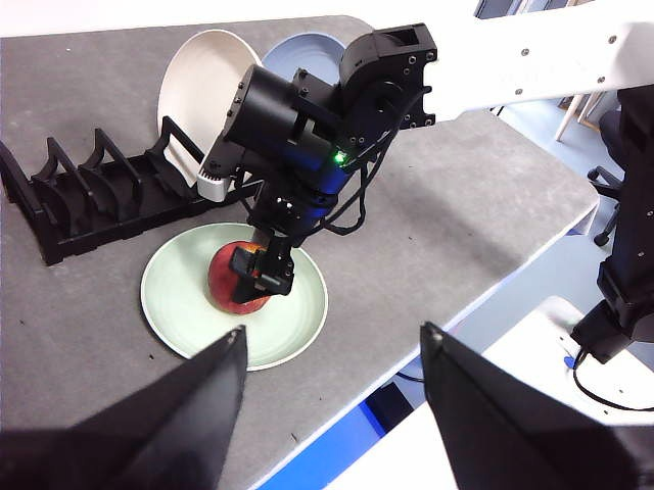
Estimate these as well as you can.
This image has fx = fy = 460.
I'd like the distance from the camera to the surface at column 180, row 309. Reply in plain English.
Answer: The z-distance from the camera to the surface at column 180, row 309 is 49.1 cm.
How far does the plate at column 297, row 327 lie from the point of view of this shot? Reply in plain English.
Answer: In camera coordinates, the plate at column 297, row 327 has a depth of 51.5 cm.
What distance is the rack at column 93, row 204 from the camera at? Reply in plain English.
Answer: The distance between the lens and the rack at column 93, row 204 is 50.6 cm.
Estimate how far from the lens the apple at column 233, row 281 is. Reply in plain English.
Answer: Looking through the camera, the apple at column 233, row 281 is about 46.5 cm away.
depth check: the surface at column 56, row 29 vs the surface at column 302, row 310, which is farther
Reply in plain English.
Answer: Out of the surface at column 56, row 29 and the surface at column 302, row 310, the one further from the camera is the surface at column 56, row 29.
